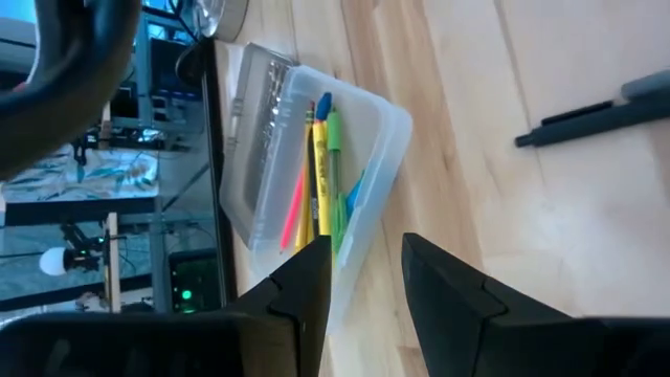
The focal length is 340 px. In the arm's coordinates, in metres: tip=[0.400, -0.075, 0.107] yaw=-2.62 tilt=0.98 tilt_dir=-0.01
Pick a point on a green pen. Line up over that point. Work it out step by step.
Green pen: pixel (338, 199)
Going straight down, the gripper lands at: (527, 239)
Error right in the picture: about -0.133 m
Error up in the picture: about 0.027 m
Picture right, in the arm's axes = (cos(yaw), sin(yaw)) = (cos(-2.62), sin(-2.62)) = (-0.867, -0.498)
Picture up, in the arm's axes = (-sin(yaw), cos(yaw)) = (0.498, -0.867)
Move = error right * picture right + error up * picture up = -0.133 * (-0.867, -0.498) + 0.027 * (0.498, -0.867) = (0.129, 0.043) m
Goal = tip + move = (0.400, -0.075) + (0.129, 0.043) = (0.529, -0.032) m
Length of the move = sqrt(0.129^2 + 0.043^2) = 0.136 m
Lined up before moving (within 0.02 m)? 0.136 >= 0.02, so no
